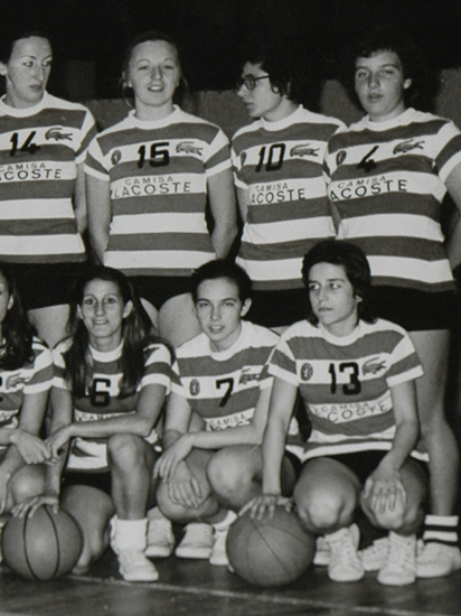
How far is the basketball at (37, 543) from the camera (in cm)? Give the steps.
Edges: (0, 543), (83, 543)
Physical size ≈ 30.1 cm
Size in pixels = 83 - 0 = 83 px
Focal length ≈ 1170 px
Depth = focal length × physical size / size in pixels = 1170 × 30.1 / 83 = 424.3 cm
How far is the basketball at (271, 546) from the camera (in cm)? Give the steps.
Edges: (225, 546), (315, 546)
Physical size ≈ 31.6 cm
Size in pixels = 315 - 225 = 90 px
Depth = focal length × physical size / size in pixels = 1170 × 31.6 / 90 = 410.8 cm
